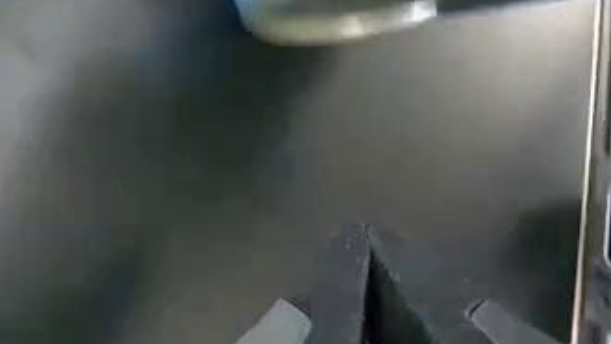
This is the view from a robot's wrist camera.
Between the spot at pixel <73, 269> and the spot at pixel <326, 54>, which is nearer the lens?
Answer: spot at pixel <73, 269>
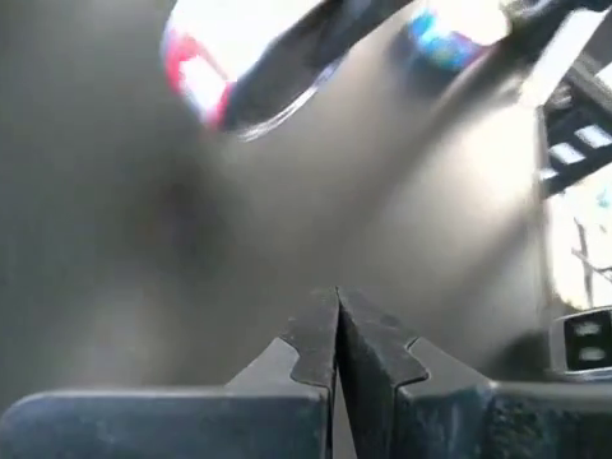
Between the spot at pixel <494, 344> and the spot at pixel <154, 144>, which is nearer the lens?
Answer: spot at pixel <154, 144>
